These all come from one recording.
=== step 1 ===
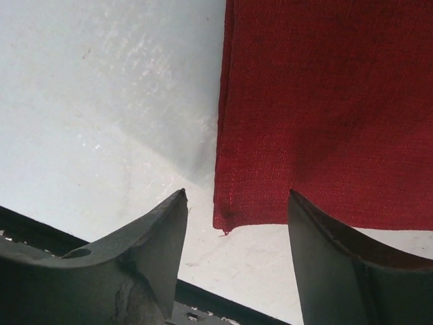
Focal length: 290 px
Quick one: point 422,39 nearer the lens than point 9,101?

yes

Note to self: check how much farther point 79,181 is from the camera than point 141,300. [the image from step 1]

About 86 mm.

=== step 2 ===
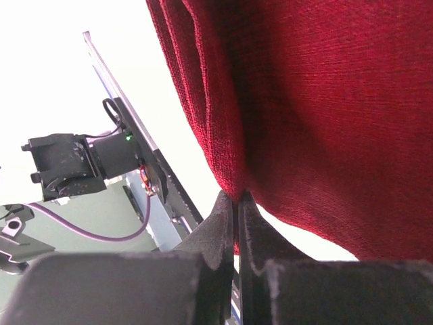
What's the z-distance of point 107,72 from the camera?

The camera is 538 mm from point 107,72.

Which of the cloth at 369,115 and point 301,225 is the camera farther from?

Farther: point 301,225

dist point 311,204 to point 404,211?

Best guess: 43 mm.

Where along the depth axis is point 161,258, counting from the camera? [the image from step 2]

Close to 34 mm.

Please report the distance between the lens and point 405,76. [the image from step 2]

Maybe 78 mm.

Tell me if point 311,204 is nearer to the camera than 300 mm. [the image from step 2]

yes

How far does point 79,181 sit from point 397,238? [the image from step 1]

They're about 201 mm apart.

